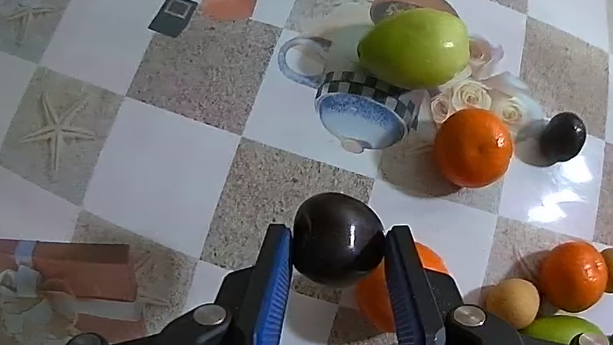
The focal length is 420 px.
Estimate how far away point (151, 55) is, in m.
0.206
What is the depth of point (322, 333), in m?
0.175
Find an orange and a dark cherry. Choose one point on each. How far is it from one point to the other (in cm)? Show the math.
Orange: pixel (471, 152), depth ≈ 17.7 cm
Dark cherry: pixel (339, 243), depth ≈ 11.2 cm
Difference in the image plane ≈ 6.3 cm
Depth difference = 17.7 − 11.2 = 6.5 cm
Straight-line distance = √(difference in the image plane² + depth difference²) = √(6.3² + 6.5²) = 9.1 cm
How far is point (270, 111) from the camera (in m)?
0.204
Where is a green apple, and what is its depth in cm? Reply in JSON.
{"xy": [418, 47], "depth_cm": 18.5}
